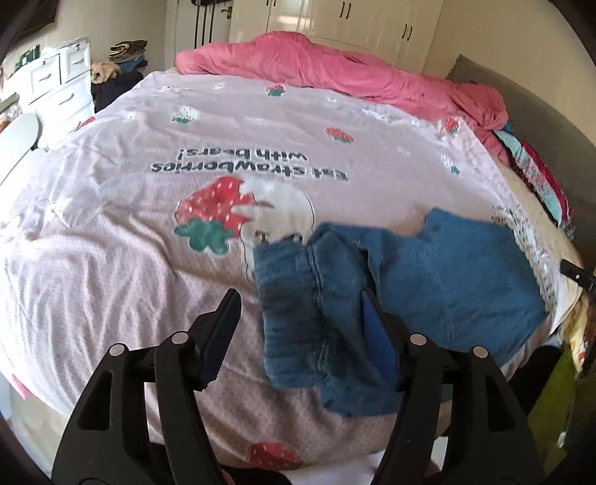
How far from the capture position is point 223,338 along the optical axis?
0.085 metres

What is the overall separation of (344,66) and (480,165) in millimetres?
578

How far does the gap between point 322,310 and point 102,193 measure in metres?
0.285

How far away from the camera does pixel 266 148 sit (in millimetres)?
319

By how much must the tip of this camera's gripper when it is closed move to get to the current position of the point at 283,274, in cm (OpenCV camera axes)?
(-0.9, -1.1, 1.7)

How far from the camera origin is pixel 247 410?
124mm

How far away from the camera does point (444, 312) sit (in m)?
0.176

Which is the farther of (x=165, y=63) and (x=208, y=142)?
(x=165, y=63)

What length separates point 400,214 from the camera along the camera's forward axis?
0.953ft

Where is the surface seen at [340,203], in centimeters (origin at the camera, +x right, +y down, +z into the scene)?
(5.2, -4.2, 27.7)

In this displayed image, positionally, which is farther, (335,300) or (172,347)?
(335,300)

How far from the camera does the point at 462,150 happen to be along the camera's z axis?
535mm

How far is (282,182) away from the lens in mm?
282

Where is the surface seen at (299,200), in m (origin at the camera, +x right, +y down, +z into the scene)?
(0.002, -0.043, 0.267)

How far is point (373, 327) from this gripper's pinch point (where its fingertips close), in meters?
0.051

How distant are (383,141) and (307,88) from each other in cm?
27.8

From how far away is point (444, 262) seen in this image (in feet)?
0.710

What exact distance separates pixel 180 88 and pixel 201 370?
0.663 meters

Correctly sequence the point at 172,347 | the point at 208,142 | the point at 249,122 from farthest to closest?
the point at 249,122 → the point at 208,142 → the point at 172,347

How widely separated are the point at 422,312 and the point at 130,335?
238 millimetres

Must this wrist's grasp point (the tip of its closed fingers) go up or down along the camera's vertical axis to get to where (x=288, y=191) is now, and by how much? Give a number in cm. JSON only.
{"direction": "up", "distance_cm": 9.1}

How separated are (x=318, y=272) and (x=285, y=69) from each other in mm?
748

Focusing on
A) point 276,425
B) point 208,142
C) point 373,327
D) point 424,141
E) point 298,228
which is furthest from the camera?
point 424,141

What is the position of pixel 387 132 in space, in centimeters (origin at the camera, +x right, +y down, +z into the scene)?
(21.8, -25.7, 49.0)

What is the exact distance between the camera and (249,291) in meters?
0.177

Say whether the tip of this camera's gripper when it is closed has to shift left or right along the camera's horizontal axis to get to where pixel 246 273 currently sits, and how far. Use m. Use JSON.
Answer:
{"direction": "left", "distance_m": 0.043}

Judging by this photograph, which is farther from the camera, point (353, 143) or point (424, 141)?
point (424, 141)
